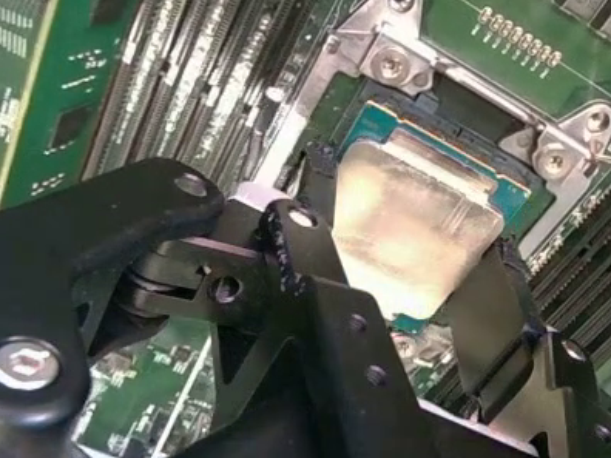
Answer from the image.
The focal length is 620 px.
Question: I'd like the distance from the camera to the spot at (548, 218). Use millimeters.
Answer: The spot at (548, 218) sits about 156 millimeters away.

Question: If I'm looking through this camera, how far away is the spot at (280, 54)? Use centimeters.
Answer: Close to 14.4 centimeters.

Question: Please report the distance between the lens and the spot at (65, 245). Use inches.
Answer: Looks like 3.2 inches.

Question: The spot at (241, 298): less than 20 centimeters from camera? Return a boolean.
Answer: True

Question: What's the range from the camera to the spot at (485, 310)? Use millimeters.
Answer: It's roughly 137 millimeters from the lens.

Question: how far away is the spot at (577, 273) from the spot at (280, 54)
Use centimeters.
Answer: About 10.0 centimeters.

